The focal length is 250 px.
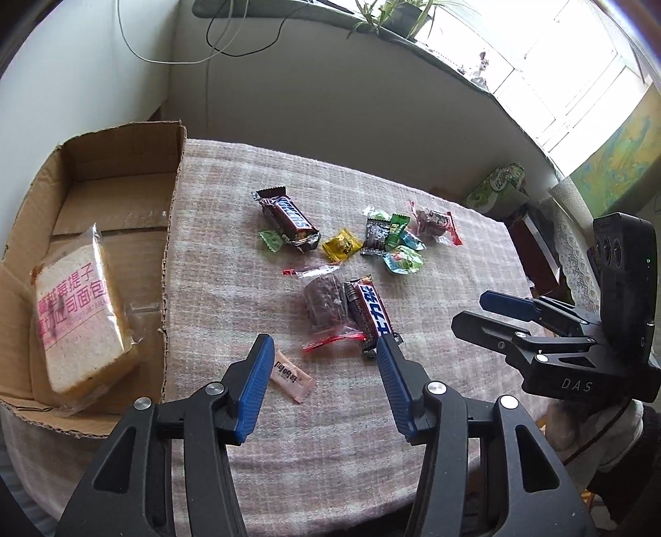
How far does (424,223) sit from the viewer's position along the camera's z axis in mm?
308

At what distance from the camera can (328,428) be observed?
17.7cm

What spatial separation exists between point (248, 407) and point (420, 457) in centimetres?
21.2

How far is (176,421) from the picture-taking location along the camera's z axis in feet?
0.197

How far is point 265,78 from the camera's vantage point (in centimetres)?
47.8

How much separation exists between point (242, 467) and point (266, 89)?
717 mm

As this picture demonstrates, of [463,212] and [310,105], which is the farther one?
[310,105]

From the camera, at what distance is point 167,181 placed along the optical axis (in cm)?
21.9

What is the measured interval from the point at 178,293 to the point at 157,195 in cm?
10.9

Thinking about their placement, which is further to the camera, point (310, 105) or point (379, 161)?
point (379, 161)

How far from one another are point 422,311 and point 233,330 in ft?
0.658

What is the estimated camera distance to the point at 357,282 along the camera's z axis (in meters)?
0.230

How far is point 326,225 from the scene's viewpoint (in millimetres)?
273

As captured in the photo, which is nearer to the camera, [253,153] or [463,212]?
[253,153]

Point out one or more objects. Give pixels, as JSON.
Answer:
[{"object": "bagged bread slice", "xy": [78, 313]}]

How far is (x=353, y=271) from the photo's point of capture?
260mm

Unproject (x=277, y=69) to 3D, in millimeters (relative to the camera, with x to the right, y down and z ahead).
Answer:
(-117, -498, 461)

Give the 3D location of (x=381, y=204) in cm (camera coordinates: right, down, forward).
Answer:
(7.6, -9.3, 32.6)
